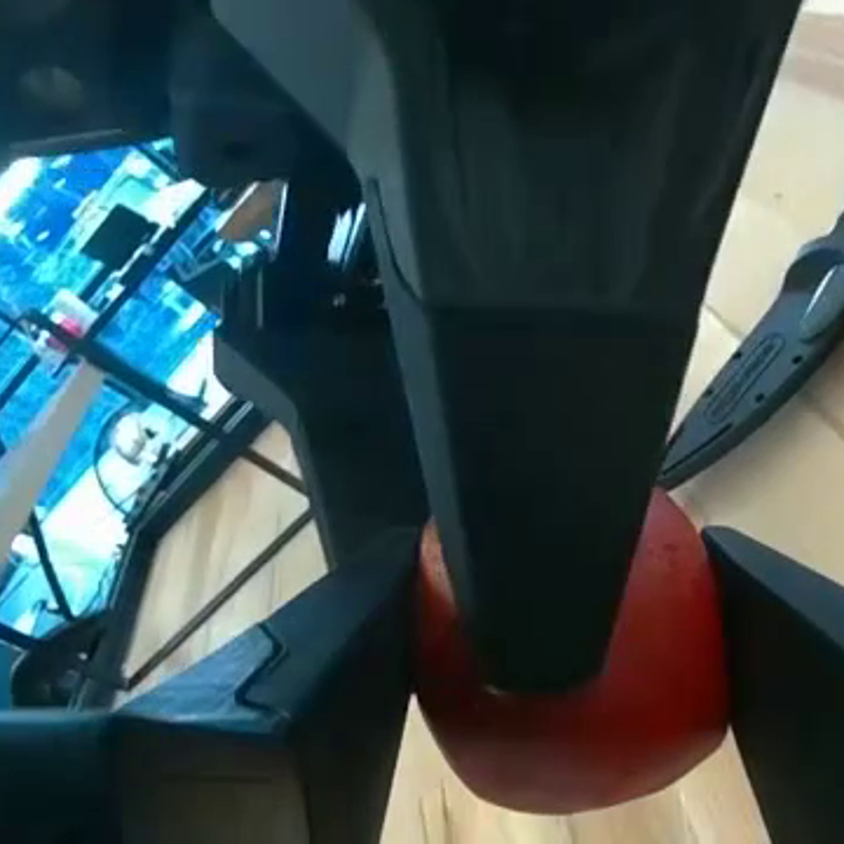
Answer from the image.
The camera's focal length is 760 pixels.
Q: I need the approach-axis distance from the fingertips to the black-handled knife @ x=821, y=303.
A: Approx. 5.1 in
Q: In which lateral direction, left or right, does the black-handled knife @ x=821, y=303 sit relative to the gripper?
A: Right
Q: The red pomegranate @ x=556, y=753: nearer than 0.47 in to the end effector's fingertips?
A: No
